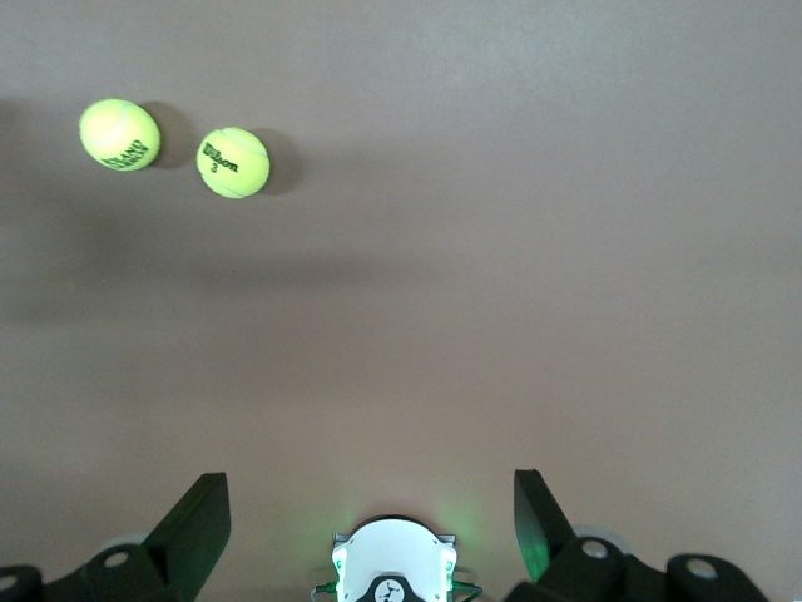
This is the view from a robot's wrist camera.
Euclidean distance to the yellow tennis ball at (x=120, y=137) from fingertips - 0.446 meters
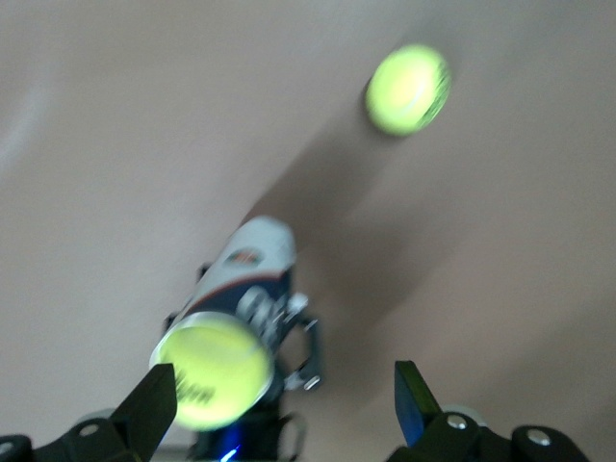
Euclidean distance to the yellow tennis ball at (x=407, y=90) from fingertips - 0.246 meters
